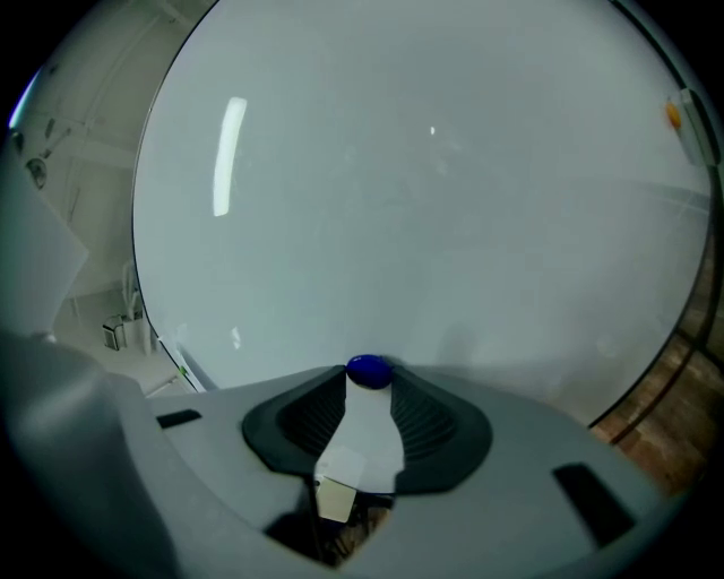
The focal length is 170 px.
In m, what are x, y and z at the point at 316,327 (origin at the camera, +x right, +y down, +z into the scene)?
(-0.033, 0.027, 0.109)

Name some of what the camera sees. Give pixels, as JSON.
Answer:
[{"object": "small blue magnet", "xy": [370, 370]}]

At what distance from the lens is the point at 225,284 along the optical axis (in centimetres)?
12.2

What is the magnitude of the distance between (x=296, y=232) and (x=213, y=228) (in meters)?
0.091

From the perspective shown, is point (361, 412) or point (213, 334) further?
point (213, 334)

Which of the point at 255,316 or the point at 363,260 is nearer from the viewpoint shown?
the point at 363,260

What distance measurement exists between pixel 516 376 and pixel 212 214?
0.869 feet

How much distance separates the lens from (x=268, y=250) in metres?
0.104

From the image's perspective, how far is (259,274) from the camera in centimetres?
11.1

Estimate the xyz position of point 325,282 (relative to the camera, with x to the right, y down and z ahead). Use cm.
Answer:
(-2.4, -0.2, 10.0)

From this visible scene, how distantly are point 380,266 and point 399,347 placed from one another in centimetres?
5.0

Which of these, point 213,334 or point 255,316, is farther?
point 213,334

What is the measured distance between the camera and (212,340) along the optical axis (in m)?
0.166

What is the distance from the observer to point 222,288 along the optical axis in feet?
0.411

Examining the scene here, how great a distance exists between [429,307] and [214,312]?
198 millimetres

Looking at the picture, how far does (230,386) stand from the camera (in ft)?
0.635

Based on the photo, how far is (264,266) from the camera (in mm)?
108

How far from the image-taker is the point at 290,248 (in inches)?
3.94
